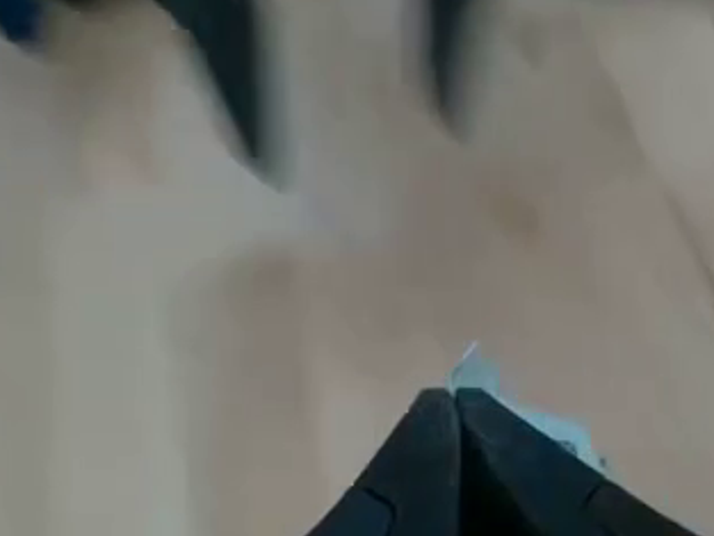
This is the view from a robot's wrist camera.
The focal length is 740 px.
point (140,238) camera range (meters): 0.29
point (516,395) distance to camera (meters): 0.24
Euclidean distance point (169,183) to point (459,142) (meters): 0.11
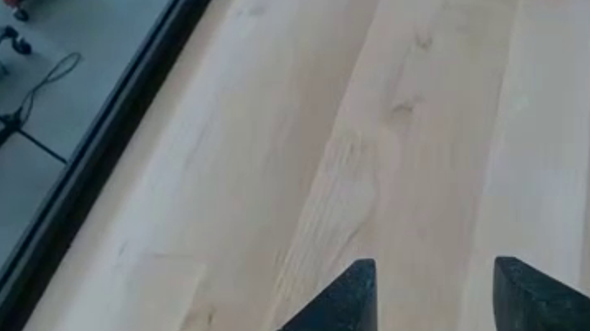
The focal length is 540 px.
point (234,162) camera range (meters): 0.33
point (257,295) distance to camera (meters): 0.27
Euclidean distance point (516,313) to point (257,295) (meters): 0.20
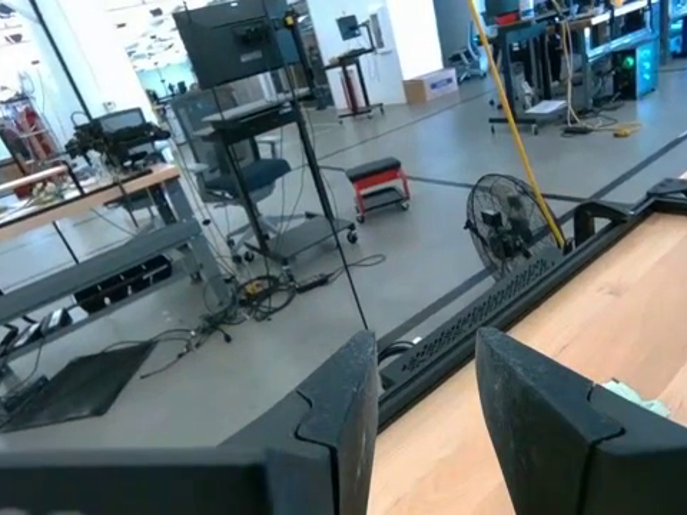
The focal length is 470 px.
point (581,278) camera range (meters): 0.54
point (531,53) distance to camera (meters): 4.61
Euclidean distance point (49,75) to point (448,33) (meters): 4.71
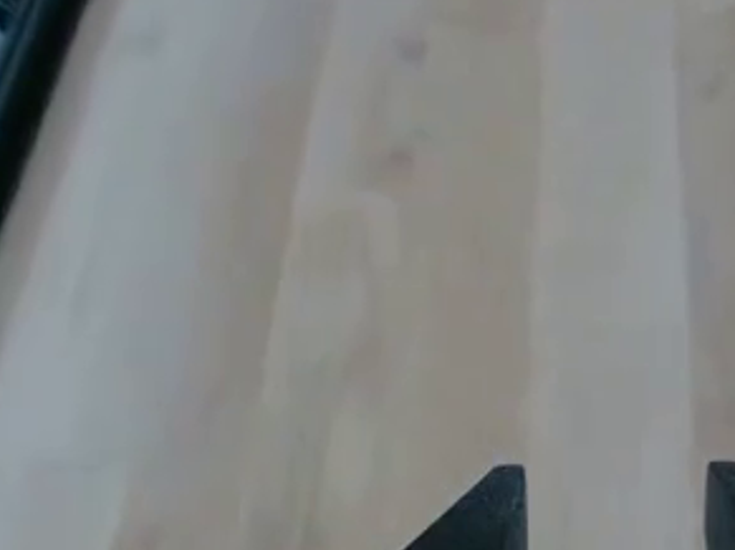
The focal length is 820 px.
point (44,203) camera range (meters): 0.39
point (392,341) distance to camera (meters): 0.26
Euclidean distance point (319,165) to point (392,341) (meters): 0.09
